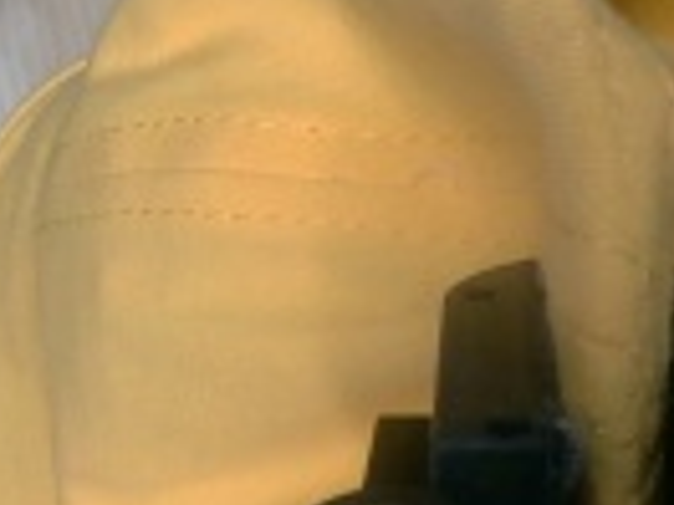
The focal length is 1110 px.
line length the spot at (456, 482) to the spot at (625, 150) (centimetres):
3
depth at the spot at (625, 150) (centimetres):
8
sensor-to-spot at (456, 482) distance (centimetres):
8
